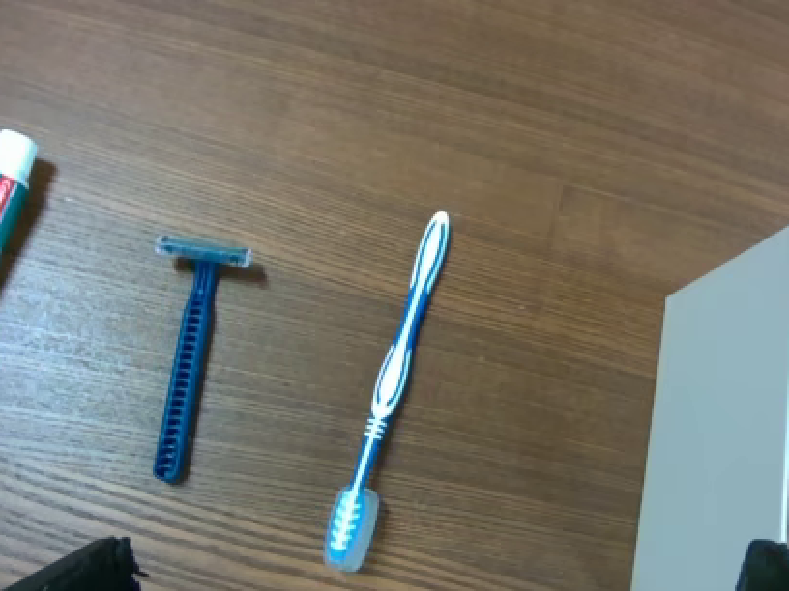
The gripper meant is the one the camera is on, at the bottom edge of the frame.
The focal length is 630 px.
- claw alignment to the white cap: Left by 0.20 m, then up by 0.03 m.
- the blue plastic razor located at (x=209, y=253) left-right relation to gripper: Left.
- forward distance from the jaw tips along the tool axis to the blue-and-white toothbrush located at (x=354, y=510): 0.15 m.
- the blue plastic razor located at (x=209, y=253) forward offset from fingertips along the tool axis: 0.22 m.
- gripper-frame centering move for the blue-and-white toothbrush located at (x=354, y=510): Left by 0.04 m, then down by 0.11 m.
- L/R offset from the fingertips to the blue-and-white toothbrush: Left by 0.04 m.
